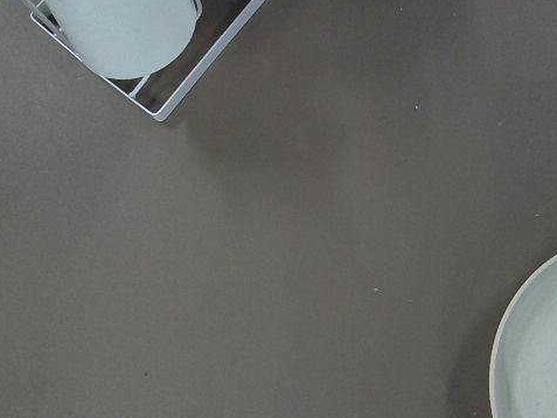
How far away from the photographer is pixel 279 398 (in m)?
0.365

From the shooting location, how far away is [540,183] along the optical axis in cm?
37.2

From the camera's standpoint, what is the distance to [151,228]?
394 mm

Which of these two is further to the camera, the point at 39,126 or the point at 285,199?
the point at 39,126

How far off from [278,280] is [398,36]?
20.0cm

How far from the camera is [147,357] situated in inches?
14.91

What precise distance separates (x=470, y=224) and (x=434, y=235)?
0.083 ft

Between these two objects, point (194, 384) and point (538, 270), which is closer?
point (538, 270)

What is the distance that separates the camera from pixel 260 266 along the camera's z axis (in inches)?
15.02

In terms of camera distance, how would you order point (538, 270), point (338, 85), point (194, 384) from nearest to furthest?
point (538, 270), point (194, 384), point (338, 85)

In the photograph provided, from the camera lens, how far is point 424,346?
14.22 inches

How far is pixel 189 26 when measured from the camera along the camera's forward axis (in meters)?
0.322

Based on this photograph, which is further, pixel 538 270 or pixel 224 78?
pixel 224 78

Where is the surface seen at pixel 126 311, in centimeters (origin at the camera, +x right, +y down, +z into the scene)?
(-10.6, 7.2, 38.6)

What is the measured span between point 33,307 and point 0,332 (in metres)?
0.029

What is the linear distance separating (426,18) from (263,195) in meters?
0.179

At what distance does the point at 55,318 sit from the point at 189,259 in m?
0.103

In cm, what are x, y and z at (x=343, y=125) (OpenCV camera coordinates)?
(4.7, -6.1, 39.3)

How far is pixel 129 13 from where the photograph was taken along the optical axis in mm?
286

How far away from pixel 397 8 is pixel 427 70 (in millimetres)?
54

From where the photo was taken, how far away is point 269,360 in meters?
0.370

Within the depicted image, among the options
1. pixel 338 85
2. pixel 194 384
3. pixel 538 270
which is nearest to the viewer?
pixel 538 270

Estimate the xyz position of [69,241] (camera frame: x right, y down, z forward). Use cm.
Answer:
(-15.1, 2.3, 39.9)
